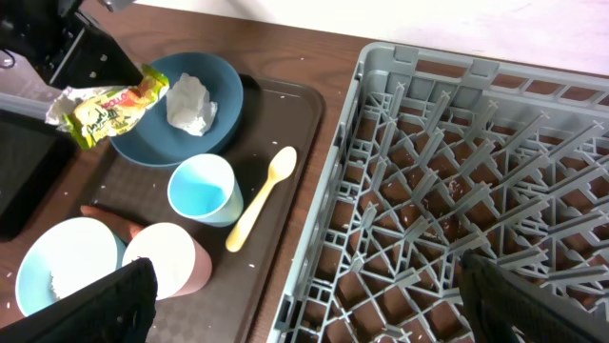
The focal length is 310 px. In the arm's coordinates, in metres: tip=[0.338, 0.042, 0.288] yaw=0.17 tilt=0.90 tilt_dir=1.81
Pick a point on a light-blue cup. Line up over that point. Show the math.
Light-blue cup: at (204, 191)
Where the gripper would land: (325, 315)
Offset right in the image ≈ -0.147 m
Offset up in the image ≈ 0.139 m
Image right, in the arm's axes = (cos(yaw), sin(yaw)) = (cos(0.17), sin(0.17)) = (0.986, 0.169)
Image up, in the arm's axes = (-sin(yaw), cos(yaw)) = (-0.169, 0.986)
Move = offset right × image right + offset up × image up = -0.147 × (0.986, 0.169) + 0.139 × (-0.169, 0.986) = (-0.168, 0.112) m
Target = tip + move = (0.338, 0.042) + (-0.168, 0.112) = (0.170, 0.154) m
Distance to move = √((-0.168)² + 0.112²) = 0.202 m
Lined up before moving (within 0.02 m)? 0.202 ≥ 0.02, so no
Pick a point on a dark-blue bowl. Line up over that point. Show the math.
Dark-blue bowl: at (157, 146)
Where the gripper would land: (325, 315)
Offset right in the image ≈ -0.247 m
Offset up in the image ≈ 0.231 m
Image right, in the arm's axes = (cos(yaw), sin(yaw)) = (cos(0.17), sin(0.17)) = (0.986, 0.169)
Image up, in the arm's axes = (-sin(yaw), cos(yaw)) = (-0.169, 0.986)
Move = offset right × image right + offset up × image up = -0.247 × (0.986, 0.169) + 0.231 × (-0.169, 0.986) = (-0.283, 0.186) m
Target = tip + move = (0.338, 0.042) + (-0.283, 0.186) = (0.055, 0.228) m
Distance to move = √((-0.283)² + 0.186²) = 0.339 m
Lined up before moving (within 0.02 m)? 0.339 ≥ 0.02, so no
